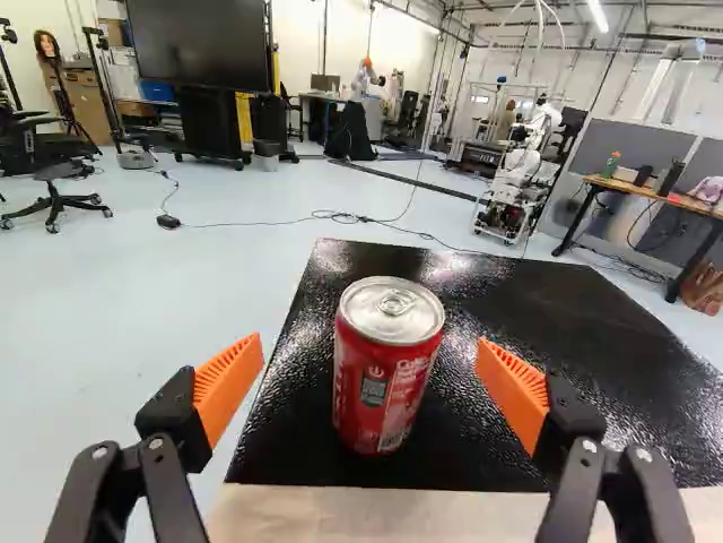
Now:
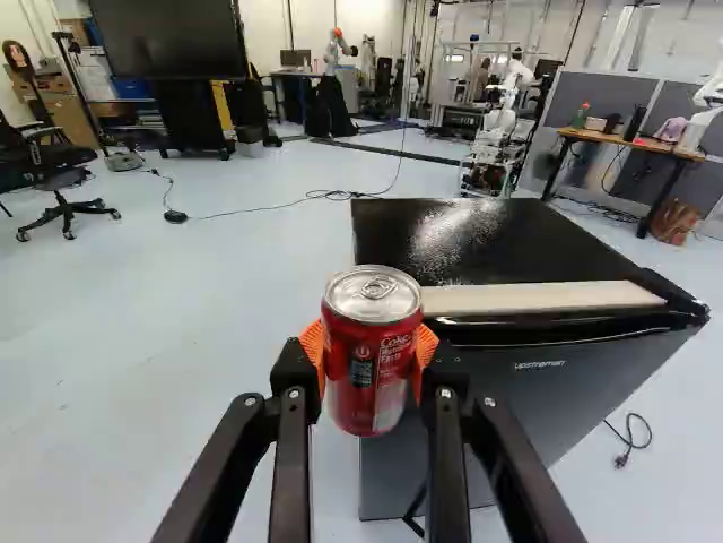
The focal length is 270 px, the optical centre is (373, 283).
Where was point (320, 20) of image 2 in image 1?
[352, 50]
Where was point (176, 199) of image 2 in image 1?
[176, 204]
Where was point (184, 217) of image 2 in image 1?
[178, 224]
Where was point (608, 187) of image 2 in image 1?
[634, 241]
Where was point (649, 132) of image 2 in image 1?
[683, 189]
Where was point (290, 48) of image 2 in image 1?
[321, 73]
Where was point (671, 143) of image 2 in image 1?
[709, 203]
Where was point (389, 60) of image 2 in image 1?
[415, 94]
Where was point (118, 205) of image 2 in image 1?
[114, 203]
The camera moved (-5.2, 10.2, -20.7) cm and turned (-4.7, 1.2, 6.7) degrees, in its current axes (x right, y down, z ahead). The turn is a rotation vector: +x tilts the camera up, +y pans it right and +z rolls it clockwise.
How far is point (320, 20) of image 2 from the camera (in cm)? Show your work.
Same point in image 1: (352, 50)
Lens distortion: small
Without the rotation = (352, 50) rotated by (4.7, -1.2, -6.7) degrees = (314, 12)
Disparity in y = 12 - 20 = -8 px, too small to triangulate
Depth: about 572.8 cm
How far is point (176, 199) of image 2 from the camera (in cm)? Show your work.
Same point in image 1: (176, 204)
Lens distortion: small
Without the rotation = (176, 204) rotated by (4.7, -1.2, -6.7) degrees = (153, 203)
Disparity in x = 153 - 176 = -23 px
Pixels from centre = 153 - 373 = -220 px
Depth = (focal length * move right - pixels from centre * move ahead) / disparity = (270 * (-5.2) - (-220) * (-20.7)) / (-23) = (-1404 - 4554) / (-23) = -5958 / (-23) = 259.0 cm
